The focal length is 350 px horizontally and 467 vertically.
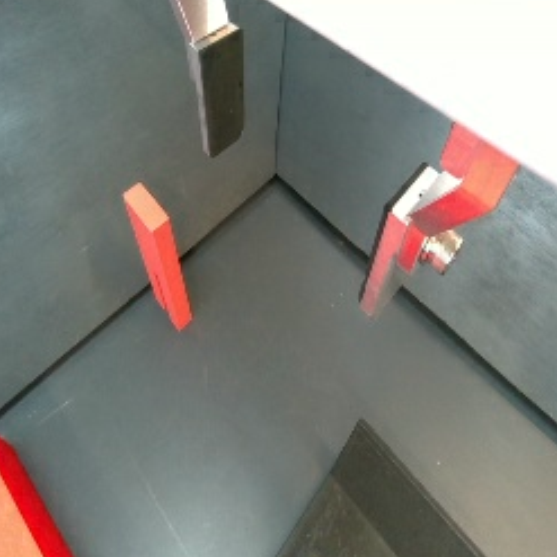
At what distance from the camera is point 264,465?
269 millimetres

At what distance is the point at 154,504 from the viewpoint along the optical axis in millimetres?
254

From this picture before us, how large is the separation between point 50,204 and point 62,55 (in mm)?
94

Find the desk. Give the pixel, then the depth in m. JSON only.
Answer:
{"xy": [258, 370], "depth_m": 0.306}

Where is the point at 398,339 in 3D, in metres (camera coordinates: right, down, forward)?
(0.109, 0.042, 0.324)

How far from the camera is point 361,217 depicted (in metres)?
0.358

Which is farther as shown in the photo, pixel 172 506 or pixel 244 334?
pixel 244 334

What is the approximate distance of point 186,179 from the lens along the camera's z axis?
1.149ft

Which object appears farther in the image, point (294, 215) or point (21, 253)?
point (294, 215)

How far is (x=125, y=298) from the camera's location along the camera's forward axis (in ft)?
1.057

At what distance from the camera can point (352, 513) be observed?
250 millimetres

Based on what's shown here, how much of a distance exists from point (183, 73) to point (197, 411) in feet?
0.790

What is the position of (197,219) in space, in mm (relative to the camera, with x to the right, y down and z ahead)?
(-83, -45, 359)

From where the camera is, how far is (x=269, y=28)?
38.2 cm

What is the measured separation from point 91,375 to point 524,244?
36.7cm

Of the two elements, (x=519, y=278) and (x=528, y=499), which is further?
(x=519, y=278)

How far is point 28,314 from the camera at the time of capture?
28.2 centimetres

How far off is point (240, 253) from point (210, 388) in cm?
11.3
